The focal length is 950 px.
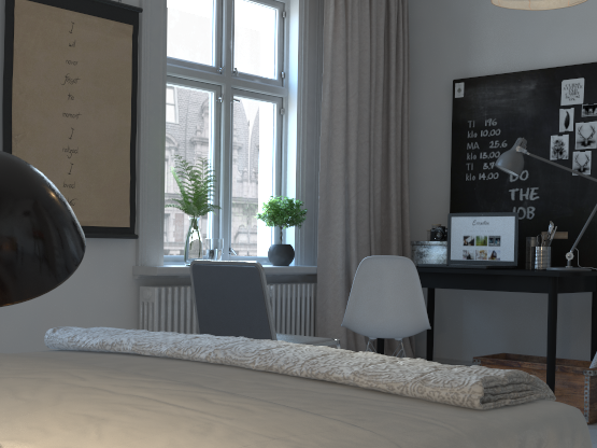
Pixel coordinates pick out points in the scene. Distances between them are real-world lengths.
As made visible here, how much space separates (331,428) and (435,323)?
15.0ft

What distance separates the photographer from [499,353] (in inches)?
212

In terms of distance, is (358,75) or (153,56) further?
(358,75)

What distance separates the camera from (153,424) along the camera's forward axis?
143 centimetres

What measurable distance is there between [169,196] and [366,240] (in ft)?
4.30

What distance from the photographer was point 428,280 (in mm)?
5259

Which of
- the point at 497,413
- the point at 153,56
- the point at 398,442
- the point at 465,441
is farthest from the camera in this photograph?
the point at 153,56

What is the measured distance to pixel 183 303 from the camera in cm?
478

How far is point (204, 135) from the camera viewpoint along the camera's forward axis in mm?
5276

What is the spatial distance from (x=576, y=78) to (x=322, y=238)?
1676 millimetres

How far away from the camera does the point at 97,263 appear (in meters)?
4.55

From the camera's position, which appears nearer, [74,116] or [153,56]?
[74,116]

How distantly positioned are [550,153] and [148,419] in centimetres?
448

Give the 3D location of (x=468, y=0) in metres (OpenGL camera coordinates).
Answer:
(1.04, 1.37, -6.00)

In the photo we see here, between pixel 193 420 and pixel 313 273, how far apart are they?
4038 mm

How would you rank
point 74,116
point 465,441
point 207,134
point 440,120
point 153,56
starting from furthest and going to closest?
1. point 440,120
2. point 207,134
3. point 153,56
4. point 74,116
5. point 465,441

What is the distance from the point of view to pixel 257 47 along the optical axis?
5.61 metres

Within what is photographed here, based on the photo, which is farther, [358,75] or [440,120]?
[440,120]

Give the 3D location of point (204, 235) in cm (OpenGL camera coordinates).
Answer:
(-52, -6, -527)

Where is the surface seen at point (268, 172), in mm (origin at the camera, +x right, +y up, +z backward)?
(-180, 301, -5673)

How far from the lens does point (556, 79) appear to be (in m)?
5.55

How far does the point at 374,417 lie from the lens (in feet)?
5.77

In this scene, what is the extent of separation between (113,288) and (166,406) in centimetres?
316
